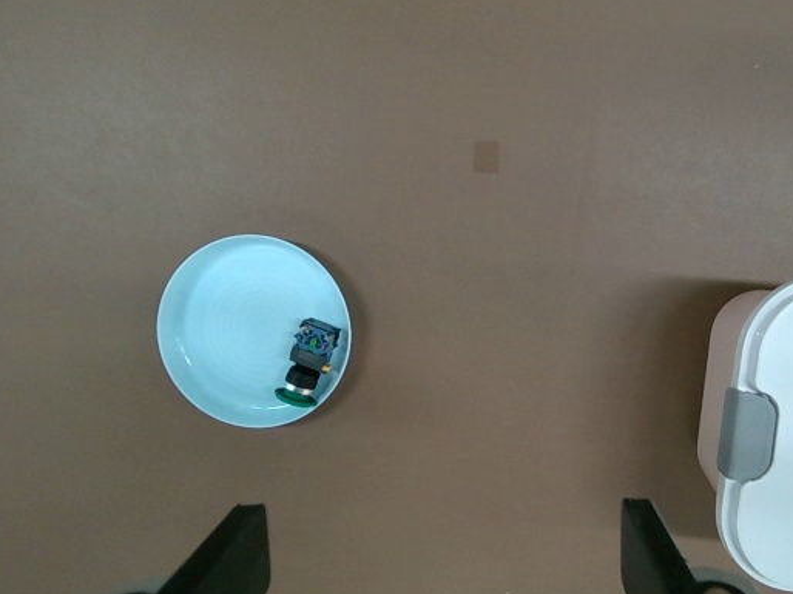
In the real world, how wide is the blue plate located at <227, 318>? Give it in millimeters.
185 millimeters
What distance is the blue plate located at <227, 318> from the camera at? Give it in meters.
0.580 meters
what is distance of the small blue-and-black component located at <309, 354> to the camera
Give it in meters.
0.548 meters
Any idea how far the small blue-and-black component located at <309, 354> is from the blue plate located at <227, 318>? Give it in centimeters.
9.9 centimeters
